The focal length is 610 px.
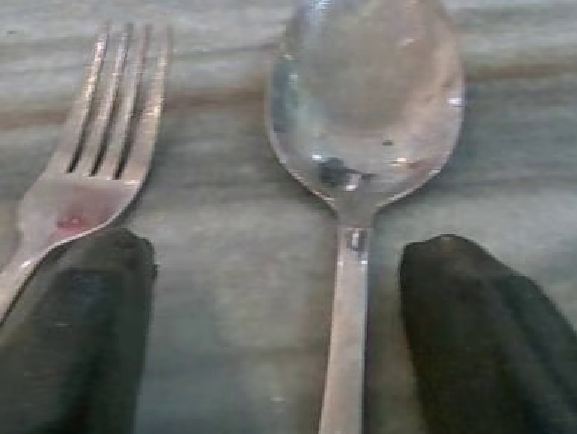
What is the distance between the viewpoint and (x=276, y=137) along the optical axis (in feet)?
0.407

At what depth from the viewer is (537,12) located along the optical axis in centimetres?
16.0

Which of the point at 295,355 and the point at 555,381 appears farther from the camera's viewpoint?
the point at 295,355

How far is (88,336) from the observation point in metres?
0.073

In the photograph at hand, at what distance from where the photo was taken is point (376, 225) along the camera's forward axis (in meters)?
0.114

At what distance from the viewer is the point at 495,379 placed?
0.245 feet

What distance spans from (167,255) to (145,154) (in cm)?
2.8

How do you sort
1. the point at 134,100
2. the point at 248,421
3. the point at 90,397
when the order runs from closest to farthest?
1. the point at 90,397
2. the point at 248,421
3. the point at 134,100

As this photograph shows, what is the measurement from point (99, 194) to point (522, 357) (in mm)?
82

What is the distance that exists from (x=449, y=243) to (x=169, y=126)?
65 mm

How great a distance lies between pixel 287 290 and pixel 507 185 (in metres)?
0.048

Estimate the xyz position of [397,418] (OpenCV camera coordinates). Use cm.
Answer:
(1.5, 2.9, 9.0)

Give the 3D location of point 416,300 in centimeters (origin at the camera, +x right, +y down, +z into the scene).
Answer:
(2.0, 1.3, 9.8)

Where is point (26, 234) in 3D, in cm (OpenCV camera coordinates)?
(-5.1, 0.3, 11.1)

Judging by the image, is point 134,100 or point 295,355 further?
point 134,100

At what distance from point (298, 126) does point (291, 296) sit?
0.038m

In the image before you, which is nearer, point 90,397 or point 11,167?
point 90,397

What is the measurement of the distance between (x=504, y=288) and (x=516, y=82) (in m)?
0.071

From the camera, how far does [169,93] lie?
140 millimetres

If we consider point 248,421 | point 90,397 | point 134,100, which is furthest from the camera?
point 134,100

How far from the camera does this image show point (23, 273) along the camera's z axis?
10.5cm

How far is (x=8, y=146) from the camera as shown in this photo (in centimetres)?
12.8

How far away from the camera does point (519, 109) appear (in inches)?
5.32
